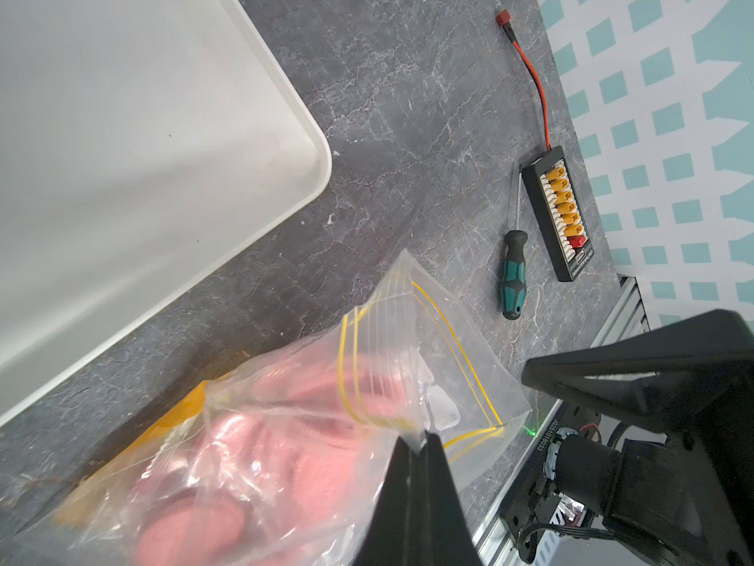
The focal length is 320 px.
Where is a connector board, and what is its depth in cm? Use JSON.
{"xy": [547, 181], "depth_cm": 36.3}
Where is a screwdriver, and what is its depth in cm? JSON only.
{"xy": [512, 286], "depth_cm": 31.8}
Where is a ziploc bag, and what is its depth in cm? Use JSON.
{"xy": [249, 480], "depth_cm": 17.3}
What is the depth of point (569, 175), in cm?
38.8
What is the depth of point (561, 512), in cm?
36.2
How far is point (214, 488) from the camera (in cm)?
16.6
